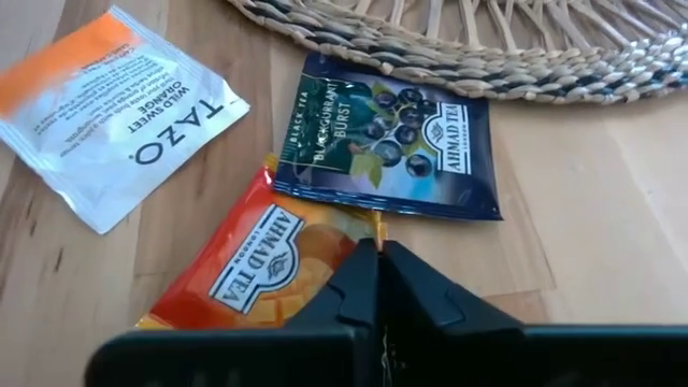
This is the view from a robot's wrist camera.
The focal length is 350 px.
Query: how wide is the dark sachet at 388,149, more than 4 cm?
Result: Yes
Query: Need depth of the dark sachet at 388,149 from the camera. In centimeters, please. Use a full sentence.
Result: Seen from the camera, the dark sachet at 388,149 lies at a depth of 12.1 cm.
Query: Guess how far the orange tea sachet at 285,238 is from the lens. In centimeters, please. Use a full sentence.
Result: Along the camera's viewing axis, the orange tea sachet at 285,238 is 10.6 cm out.
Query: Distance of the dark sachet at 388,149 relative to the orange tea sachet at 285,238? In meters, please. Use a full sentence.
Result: The distance from the orange tea sachet at 285,238 to the dark sachet at 388,149 is 0.047 m.
